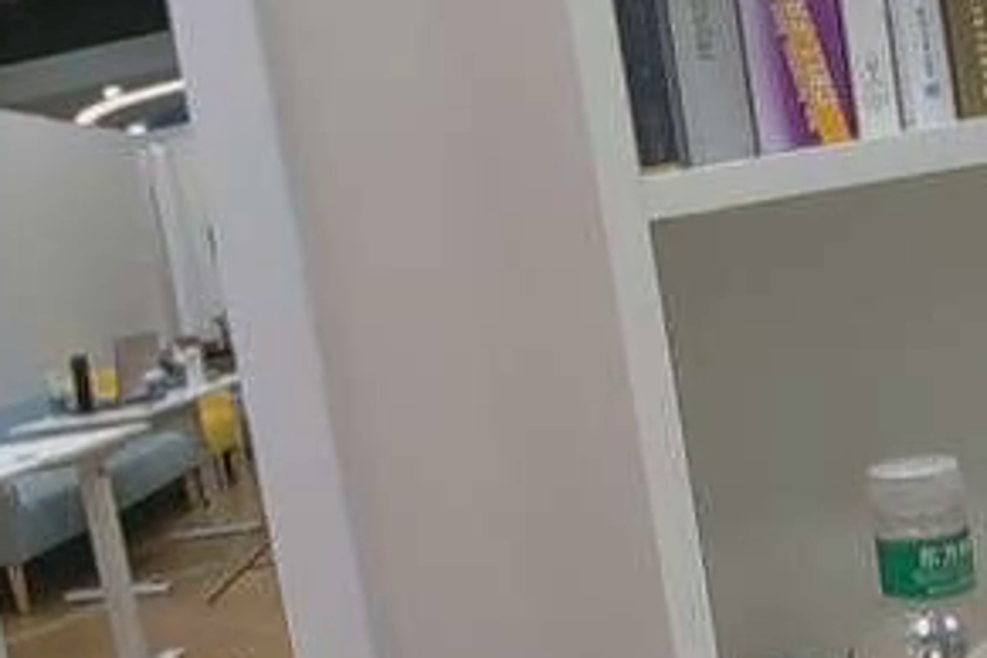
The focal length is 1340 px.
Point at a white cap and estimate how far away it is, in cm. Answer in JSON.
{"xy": [914, 486], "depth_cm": 57.2}
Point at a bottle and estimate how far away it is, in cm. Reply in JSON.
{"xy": [937, 646], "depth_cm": 57.1}
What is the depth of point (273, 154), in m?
0.812
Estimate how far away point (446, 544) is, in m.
0.834
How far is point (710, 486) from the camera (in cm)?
79.7
